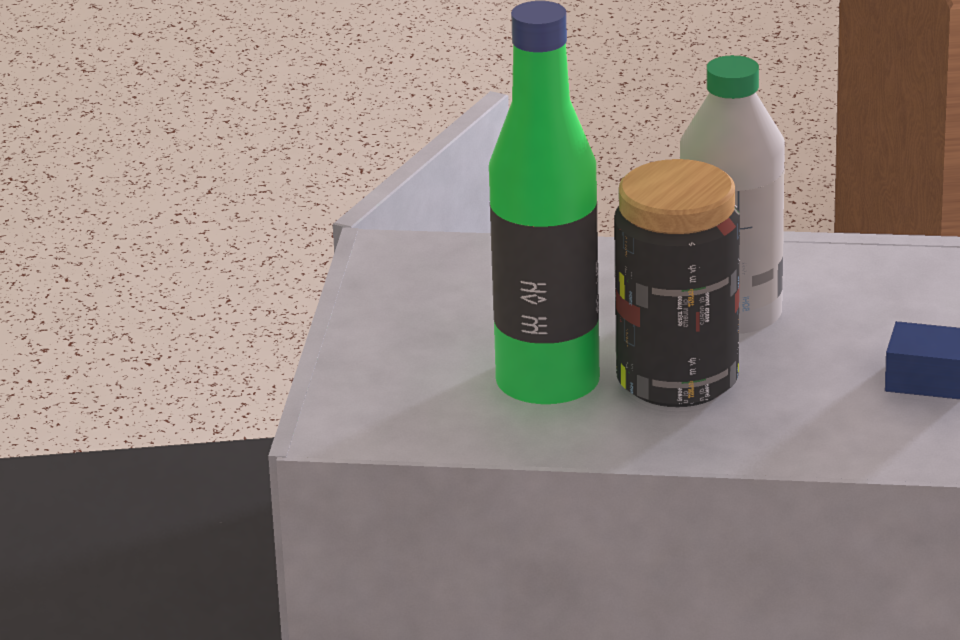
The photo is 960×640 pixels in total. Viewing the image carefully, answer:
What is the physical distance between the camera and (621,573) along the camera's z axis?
1936 mm

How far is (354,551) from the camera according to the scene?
6.400 ft

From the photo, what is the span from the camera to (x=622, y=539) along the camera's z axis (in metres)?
1.925

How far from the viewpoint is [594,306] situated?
6.421 ft

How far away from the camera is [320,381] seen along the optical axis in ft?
6.558

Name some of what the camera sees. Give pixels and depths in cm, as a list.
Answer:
- bottle (544, 224): 191.1 cm

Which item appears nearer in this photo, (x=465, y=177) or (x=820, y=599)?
(x=820, y=599)

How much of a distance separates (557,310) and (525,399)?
62 mm

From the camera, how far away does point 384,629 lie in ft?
6.481

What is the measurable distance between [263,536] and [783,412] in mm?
526

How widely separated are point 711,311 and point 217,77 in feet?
9.705

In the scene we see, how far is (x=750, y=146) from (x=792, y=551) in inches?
9.28

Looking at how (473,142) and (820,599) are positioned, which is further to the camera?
(473,142)

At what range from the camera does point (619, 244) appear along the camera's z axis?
192.8cm

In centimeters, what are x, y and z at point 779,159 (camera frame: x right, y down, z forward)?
(17.2, -9.2, 199.0)

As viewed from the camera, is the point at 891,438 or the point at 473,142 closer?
the point at 891,438

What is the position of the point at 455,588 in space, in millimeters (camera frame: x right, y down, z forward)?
(-14, 152, 1955)

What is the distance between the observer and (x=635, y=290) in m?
1.928
